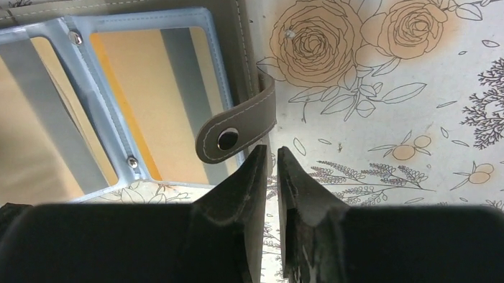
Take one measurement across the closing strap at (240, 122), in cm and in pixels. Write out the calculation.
Real size: about 4.2 cm
Opposite edges: (203, 160), (274, 90)
Size in the image = sqrt((274 - 203)^2 + (160 - 90)^2) = 100 px
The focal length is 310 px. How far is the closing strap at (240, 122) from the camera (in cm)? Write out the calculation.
Distance = focal length * real size / size in the image = 310 * 4.2 / 100 = 13.0 cm
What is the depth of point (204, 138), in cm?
11.7
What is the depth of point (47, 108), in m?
0.145
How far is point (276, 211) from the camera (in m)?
0.196
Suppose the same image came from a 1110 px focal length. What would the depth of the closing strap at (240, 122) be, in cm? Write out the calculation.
Distance = focal length * real size / size in the image = 1110 * 4.2 / 100 = 46.6 cm
